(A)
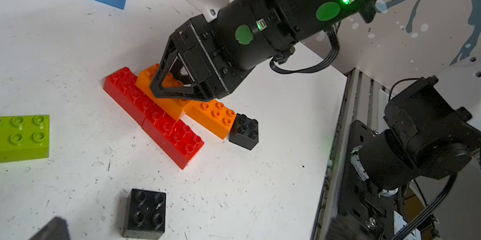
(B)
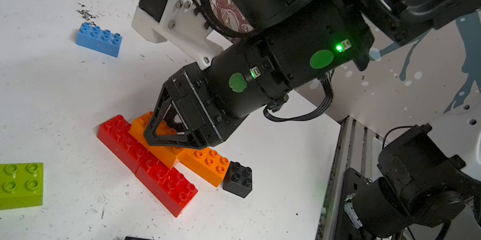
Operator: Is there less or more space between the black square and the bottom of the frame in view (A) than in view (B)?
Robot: More
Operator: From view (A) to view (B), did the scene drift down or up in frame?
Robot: Down
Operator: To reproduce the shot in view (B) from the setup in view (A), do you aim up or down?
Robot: Up
